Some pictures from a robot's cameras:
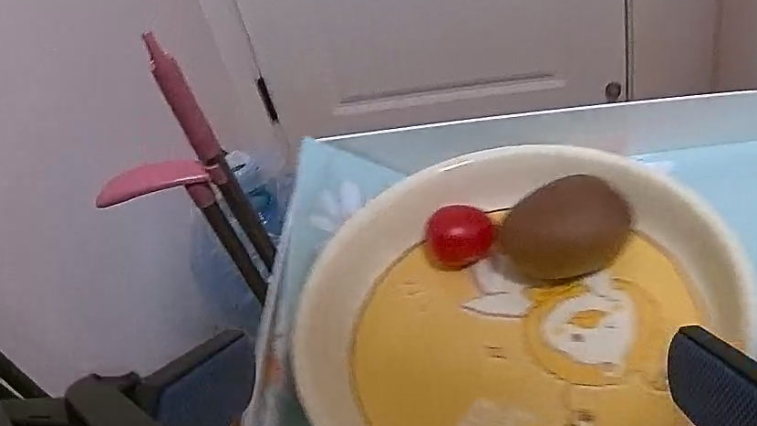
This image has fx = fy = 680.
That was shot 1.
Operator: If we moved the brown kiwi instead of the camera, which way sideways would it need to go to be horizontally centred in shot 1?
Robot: Left
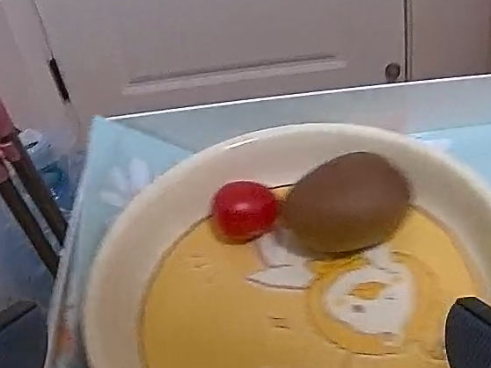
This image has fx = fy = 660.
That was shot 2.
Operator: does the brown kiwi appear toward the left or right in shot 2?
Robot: Right
